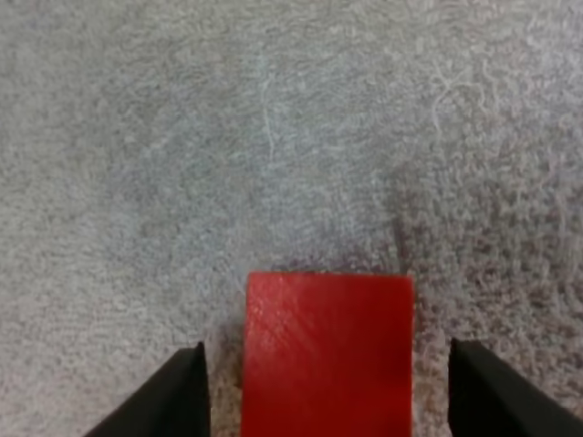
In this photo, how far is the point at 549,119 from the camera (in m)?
0.173

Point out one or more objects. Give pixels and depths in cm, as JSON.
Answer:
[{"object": "red cube", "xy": [327, 350], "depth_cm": 13.1}]

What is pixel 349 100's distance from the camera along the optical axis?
0.177m

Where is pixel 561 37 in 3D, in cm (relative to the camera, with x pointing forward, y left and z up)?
(17.6, -8.5, 5.7)

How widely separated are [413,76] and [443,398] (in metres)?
0.099

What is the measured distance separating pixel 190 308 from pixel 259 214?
36 millimetres

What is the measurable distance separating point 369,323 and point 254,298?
28 mm

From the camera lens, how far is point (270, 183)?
176 mm

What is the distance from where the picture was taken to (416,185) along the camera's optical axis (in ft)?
0.568

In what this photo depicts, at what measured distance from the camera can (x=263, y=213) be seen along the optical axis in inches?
6.89

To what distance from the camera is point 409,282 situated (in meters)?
0.132

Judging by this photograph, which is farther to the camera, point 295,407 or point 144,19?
point 144,19

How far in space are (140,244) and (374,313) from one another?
8.2cm

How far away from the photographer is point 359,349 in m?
0.130

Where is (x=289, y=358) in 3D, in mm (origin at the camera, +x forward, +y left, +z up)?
(131, 0, -33)

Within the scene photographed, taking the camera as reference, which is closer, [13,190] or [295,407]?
[295,407]

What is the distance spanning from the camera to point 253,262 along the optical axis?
17.4 cm
